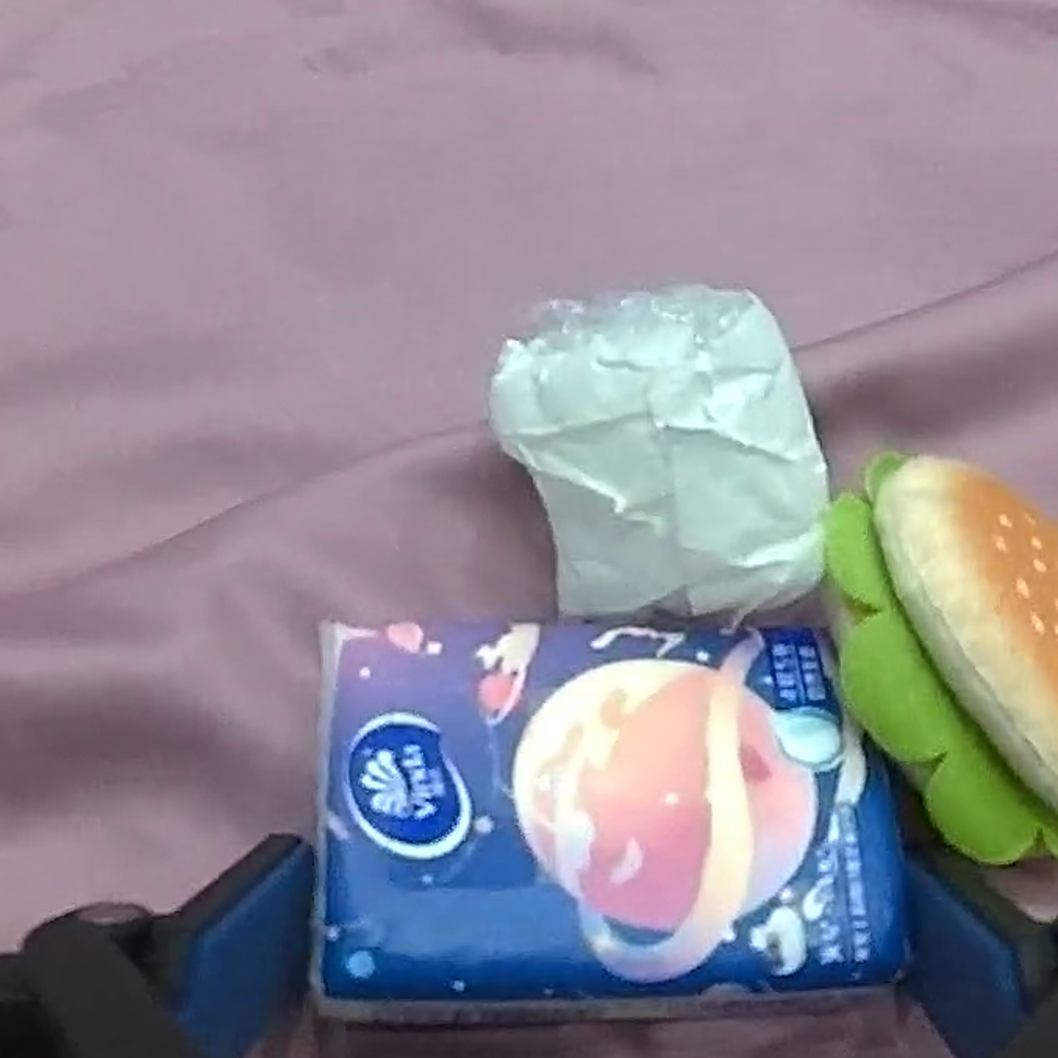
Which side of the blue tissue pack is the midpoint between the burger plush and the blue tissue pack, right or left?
right

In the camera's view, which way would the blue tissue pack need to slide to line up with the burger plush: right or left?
right

